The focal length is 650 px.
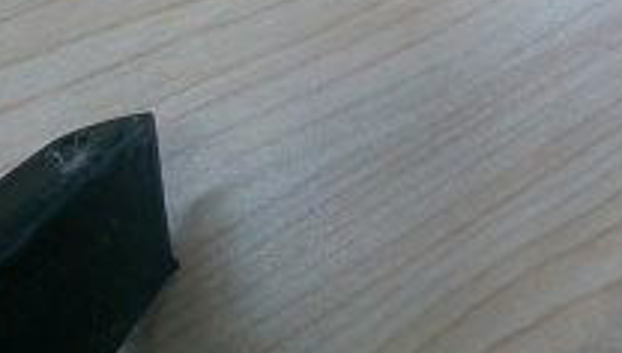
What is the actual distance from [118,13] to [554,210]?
0.270 ft

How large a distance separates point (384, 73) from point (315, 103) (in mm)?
13

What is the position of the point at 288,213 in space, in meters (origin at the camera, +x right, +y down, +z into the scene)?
(-0.003, 0.006, 0.102)

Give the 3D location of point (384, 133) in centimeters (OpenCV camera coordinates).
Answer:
(1.2, -0.7, 10.4)

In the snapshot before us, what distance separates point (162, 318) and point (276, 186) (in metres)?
0.03

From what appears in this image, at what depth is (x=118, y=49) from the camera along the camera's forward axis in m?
0.12

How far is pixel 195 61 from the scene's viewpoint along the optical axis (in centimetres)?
11.4

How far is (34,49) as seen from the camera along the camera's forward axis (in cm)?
11.9

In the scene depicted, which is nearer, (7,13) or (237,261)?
(237,261)

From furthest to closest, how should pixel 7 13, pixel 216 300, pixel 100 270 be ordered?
pixel 7 13, pixel 216 300, pixel 100 270

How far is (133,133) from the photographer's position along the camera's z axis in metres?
0.08

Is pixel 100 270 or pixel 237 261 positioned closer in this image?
pixel 100 270

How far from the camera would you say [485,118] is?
10.3 cm

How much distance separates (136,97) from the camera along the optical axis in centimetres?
11.3

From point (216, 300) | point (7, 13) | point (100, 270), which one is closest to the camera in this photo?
point (100, 270)

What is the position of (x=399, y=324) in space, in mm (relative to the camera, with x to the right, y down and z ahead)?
(13, 21, 94)

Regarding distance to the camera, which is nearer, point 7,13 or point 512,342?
point 512,342

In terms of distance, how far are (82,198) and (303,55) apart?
0.162ft

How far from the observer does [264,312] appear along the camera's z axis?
9.7cm

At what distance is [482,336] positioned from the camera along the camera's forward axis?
0.09 metres

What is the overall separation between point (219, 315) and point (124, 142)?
31mm

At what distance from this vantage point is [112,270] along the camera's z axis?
0.260 feet
